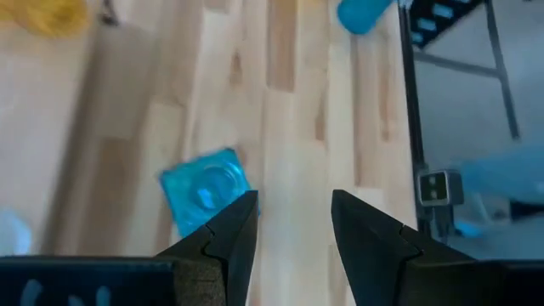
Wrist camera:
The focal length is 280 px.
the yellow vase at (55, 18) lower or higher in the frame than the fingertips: Higher
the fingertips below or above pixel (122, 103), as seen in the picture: Below
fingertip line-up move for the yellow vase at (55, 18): Left by 0.209 metres, then up by 0.088 metres
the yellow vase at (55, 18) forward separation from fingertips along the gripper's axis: 0.178 metres
